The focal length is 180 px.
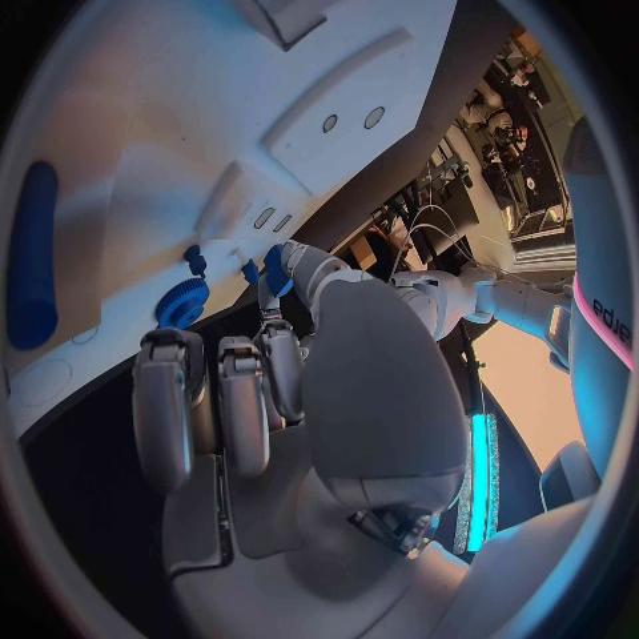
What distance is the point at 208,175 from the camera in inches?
3.07

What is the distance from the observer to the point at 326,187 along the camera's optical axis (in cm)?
17.4

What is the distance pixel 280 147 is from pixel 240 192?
3.4 cm

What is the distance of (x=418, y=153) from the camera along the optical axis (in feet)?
0.913

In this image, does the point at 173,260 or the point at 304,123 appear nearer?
the point at 304,123

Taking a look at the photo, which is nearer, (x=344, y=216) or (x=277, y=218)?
(x=277, y=218)

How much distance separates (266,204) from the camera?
0.133 m

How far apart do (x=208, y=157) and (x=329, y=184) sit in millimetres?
135

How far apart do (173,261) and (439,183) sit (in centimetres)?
152.4

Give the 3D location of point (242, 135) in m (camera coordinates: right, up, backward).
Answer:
(-0.039, 0.079, -0.072)

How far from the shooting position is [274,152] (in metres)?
0.089

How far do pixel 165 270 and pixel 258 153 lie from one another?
9.9 cm

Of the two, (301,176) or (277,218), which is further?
(277,218)

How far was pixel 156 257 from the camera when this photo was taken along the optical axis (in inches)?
3.59

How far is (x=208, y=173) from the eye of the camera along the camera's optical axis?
0.077 metres

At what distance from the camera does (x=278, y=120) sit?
78 mm

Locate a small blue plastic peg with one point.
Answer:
[276,266]

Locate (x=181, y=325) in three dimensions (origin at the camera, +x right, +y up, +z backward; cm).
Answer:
(-13.8, -0.5, -15.5)
